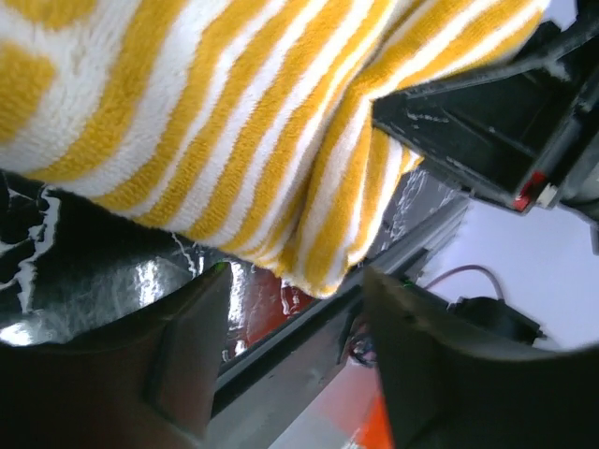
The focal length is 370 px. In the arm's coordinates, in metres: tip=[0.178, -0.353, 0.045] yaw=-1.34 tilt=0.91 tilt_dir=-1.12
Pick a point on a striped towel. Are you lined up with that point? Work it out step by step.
Striped towel: at (207, 119)
Where the gripper would land, going straight down: (257, 251)
Offset right in the picture ≈ -0.015 m
Offset up in the picture ≈ 0.065 m
Picture right, in the arm's axes = (cos(yaw), sin(yaw)) = (cos(-1.34), sin(-1.34)) = (0.229, -0.973)
Picture up, in the arm's axes = (-sin(yaw), cos(yaw)) = (0.973, 0.229)
Move = offset right × picture right + offset up × picture up = -0.015 × (0.229, -0.973) + 0.065 × (0.973, 0.229) = (0.060, 0.029) m
Target = tip + move = (0.178, -0.353) + (0.060, 0.029) = (0.238, -0.324) m
Distance to move = √(0.060² + 0.029²) = 0.067 m
Lined up (within 0.02 m)? 0.067 ≥ 0.02, so no
